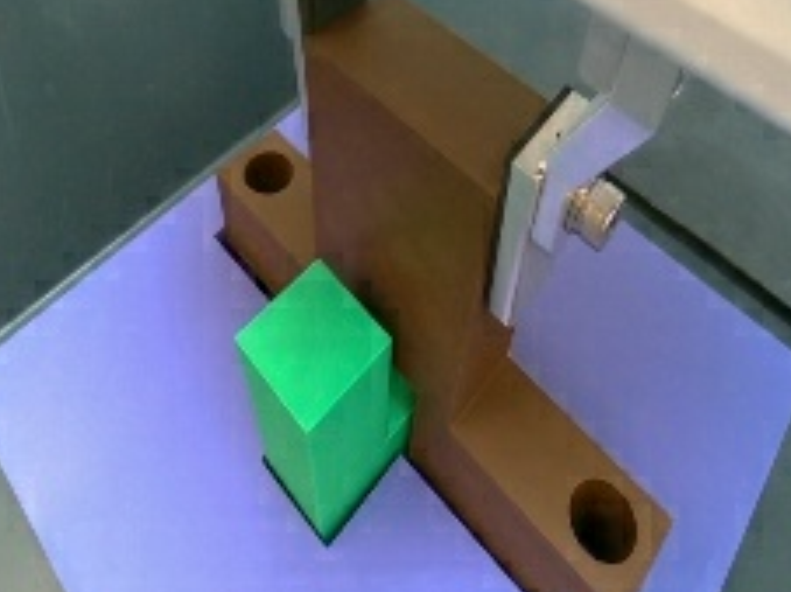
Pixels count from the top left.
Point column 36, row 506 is 5.3 centimeters above the table.
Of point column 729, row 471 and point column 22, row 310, point column 22, row 310 is lower.
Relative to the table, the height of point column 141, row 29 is 6.2 centimeters.
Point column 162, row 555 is 5.3 centimeters above the table.
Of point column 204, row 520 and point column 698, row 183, point column 698, row 183 is lower.
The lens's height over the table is 22.9 centimeters.
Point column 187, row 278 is 5.2 centimeters above the table.
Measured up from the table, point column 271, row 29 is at 3.3 centimeters.
